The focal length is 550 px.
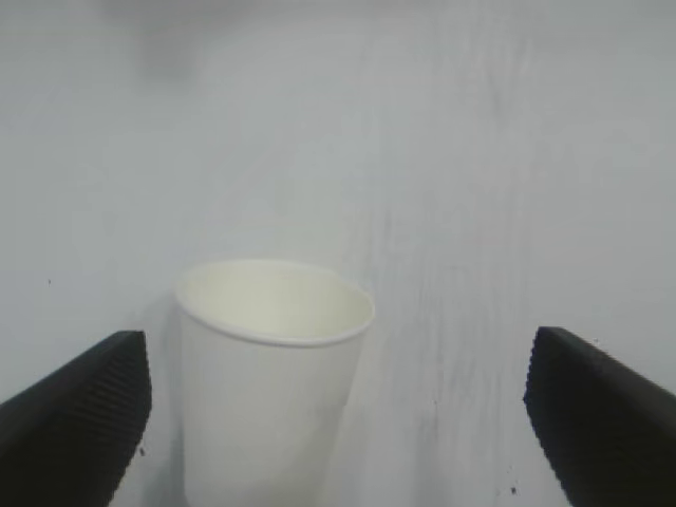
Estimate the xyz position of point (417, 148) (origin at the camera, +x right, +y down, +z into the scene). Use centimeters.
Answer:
(2.9, -3.5, 21.4)

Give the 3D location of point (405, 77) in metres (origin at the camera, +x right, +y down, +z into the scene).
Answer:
(0.023, -0.062, 0.211)

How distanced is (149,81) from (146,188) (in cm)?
4.1

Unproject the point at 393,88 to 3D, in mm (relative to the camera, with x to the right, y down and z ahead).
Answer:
(19, -58, 212)

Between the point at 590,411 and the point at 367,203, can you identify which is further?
the point at 367,203

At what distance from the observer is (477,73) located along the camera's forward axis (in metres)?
0.211

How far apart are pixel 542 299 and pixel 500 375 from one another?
0.115ft

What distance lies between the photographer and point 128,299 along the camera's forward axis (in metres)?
0.219

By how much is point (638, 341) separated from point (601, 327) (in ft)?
0.053

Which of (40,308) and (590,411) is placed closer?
(590,411)

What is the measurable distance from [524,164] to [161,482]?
0.640 ft

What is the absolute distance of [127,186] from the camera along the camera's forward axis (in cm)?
21.5

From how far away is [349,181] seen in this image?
0.706 feet

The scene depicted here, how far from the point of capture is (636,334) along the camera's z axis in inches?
8.71

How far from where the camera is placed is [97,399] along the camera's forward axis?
99 millimetres

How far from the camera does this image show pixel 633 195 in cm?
21.6

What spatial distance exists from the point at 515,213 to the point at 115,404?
0.533 ft

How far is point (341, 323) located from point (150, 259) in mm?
80

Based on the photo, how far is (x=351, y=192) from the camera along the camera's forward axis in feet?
0.707

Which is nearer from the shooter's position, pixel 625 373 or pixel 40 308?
pixel 625 373

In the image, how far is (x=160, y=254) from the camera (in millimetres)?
218
